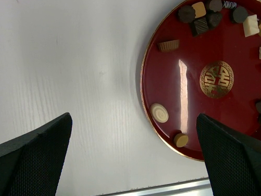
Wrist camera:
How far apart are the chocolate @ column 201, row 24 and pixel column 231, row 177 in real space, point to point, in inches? 11.7 inches
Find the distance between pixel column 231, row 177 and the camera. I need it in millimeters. 96 millimeters
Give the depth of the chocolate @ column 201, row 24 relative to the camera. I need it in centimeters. 33.5 centimeters
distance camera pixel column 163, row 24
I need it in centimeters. 32.7 centimeters
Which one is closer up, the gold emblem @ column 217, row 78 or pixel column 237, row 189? pixel column 237, row 189
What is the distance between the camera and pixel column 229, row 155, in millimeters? 98 millimeters
